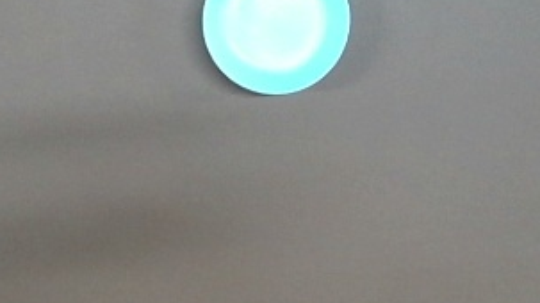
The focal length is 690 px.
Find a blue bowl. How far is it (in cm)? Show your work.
Pixel: (277, 11)
Edges: (204, 20), (348, 20)
Apparent size = 348 - 204 = 144 px
Physical size ~ 12.1 cm
Depth = focal length * physical size / apparent size = 690 * 12.1 / 144 = 58.0 cm
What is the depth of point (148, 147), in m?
0.62
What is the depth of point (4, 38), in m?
0.61
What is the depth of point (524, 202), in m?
0.62
